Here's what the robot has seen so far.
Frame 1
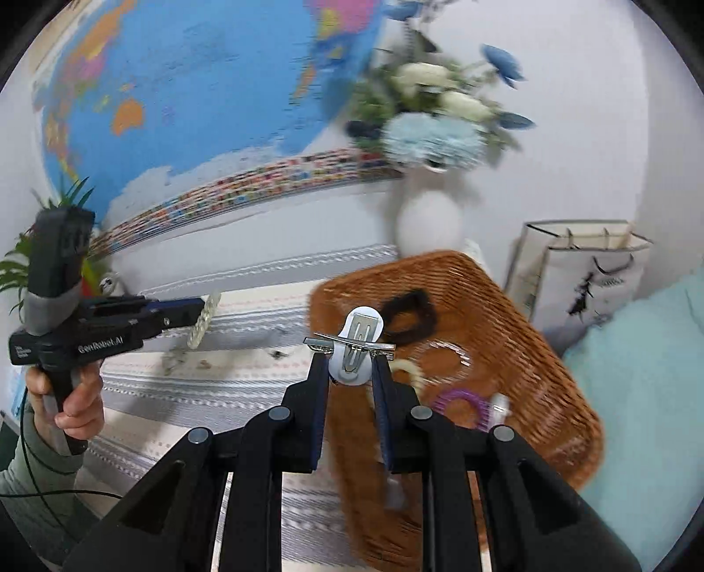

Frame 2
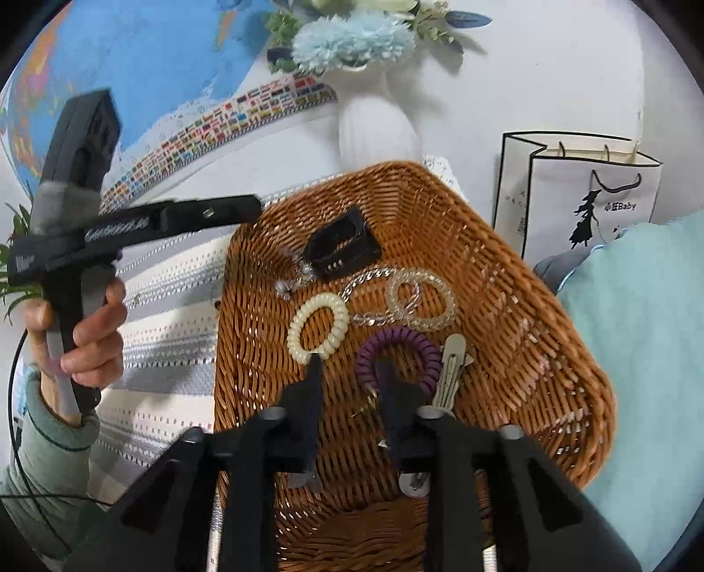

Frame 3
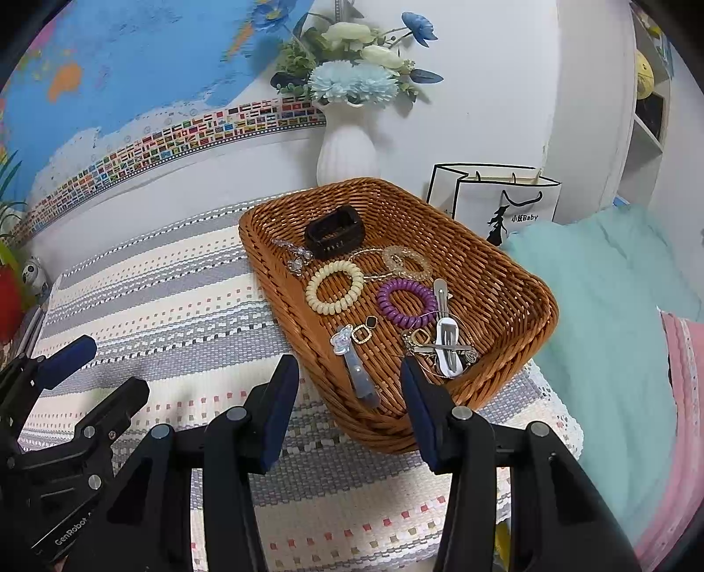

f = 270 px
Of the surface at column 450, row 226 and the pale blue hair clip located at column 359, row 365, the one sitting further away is the surface at column 450, row 226.
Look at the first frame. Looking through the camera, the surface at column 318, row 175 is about 0.384 m away.
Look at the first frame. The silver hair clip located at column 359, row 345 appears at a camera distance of 0.127 m.
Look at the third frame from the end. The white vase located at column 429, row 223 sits 0.310 m from the camera.
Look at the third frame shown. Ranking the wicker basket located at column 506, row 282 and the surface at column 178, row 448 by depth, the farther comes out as the wicker basket located at column 506, row 282.
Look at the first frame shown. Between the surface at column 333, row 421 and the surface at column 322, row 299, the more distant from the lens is the surface at column 322, row 299.
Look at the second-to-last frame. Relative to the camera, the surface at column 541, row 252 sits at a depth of 0.343 m.
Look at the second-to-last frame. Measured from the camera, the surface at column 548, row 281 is 0.302 m away.
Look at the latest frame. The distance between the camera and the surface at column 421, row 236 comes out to 0.283 m.
